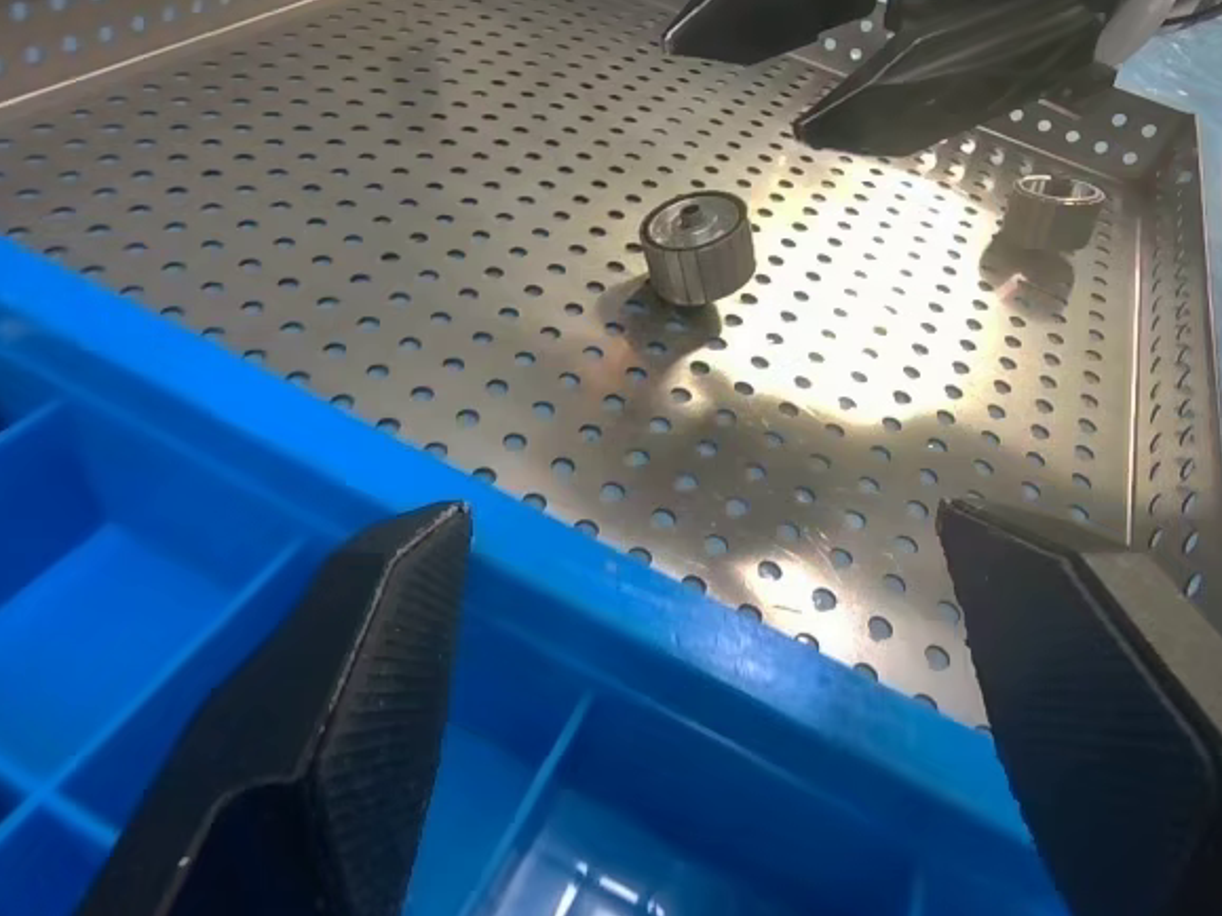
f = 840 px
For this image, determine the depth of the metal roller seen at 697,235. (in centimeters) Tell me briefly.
The metal roller seen at 697,235 is at a depth of 27cm.
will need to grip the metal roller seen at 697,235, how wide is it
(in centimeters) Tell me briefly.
The width across the metal roller seen at 697,235 works out to 3cm.
